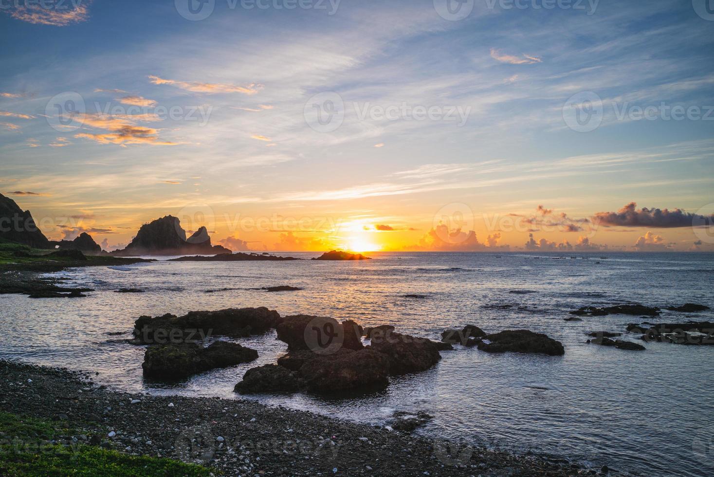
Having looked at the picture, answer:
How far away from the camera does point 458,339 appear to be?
40.4 meters

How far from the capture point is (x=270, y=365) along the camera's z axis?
27.2 m

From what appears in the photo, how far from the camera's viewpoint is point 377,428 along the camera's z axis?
19344 millimetres

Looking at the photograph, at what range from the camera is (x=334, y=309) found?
62.2 m

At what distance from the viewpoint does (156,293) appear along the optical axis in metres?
77.7

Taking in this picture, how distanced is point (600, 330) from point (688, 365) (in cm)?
1485

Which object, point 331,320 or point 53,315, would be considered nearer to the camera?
point 331,320

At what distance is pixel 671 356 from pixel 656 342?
580 centimetres

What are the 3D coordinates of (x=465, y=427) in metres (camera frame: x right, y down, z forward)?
(5.31, 9.27, 19.89)

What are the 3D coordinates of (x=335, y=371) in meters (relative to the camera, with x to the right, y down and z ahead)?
(-1.37, 8.52, 25.92)

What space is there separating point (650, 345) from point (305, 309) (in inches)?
1677

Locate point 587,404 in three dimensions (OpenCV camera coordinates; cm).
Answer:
(1327, 955, 2334)

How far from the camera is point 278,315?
47.4 meters

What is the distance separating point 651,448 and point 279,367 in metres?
20.4

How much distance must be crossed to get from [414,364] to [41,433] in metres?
22.3

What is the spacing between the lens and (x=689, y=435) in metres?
19.2

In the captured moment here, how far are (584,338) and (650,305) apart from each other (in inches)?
1420

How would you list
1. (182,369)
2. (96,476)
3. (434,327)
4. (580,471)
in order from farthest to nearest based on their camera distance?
1. (434,327)
2. (182,369)
3. (580,471)
4. (96,476)

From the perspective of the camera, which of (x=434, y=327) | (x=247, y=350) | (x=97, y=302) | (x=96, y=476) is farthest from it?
(x=97, y=302)

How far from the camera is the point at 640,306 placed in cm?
6088

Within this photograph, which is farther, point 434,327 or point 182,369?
point 434,327

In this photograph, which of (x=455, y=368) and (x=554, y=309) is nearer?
(x=455, y=368)

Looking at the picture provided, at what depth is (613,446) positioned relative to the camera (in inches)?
716
